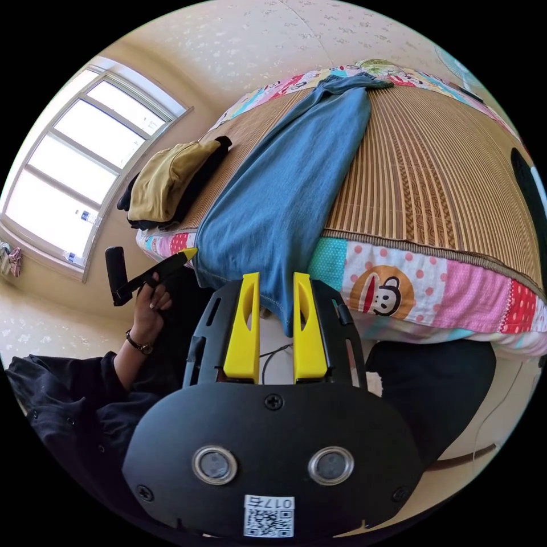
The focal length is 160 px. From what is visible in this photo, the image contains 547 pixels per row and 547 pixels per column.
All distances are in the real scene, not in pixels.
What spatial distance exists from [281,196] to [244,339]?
0.653ft

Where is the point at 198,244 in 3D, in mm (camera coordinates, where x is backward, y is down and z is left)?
(-304, -71, 157)

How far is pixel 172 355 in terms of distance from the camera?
0.292m

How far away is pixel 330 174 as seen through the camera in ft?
0.595

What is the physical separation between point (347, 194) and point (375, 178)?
2.16 inches

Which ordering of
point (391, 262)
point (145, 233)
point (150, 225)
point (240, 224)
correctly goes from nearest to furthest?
point (391, 262), point (240, 224), point (150, 225), point (145, 233)

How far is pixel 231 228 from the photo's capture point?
25.1 centimetres

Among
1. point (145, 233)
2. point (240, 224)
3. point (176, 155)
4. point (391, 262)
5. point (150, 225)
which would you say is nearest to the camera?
point (391, 262)

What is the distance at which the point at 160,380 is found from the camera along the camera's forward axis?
0.824 feet

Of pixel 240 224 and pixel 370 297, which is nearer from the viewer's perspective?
pixel 370 297

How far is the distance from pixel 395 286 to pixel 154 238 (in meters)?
0.734

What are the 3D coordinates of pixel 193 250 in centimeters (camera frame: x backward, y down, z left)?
(-29.4, -5.8, 16.2)

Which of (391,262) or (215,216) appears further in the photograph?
(215,216)

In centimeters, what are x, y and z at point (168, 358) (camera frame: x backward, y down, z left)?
(-28.5, 17.4, 23.5)

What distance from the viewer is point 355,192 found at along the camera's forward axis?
178 mm

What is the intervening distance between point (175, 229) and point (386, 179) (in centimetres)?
51.4

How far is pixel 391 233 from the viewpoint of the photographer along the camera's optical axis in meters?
0.145

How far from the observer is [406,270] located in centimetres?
13.2

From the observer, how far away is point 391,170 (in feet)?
0.536

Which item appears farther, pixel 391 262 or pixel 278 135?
pixel 278 135

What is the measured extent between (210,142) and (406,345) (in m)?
0.685

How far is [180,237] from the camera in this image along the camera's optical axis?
1.225 feet

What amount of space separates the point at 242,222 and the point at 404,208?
0.229 meters
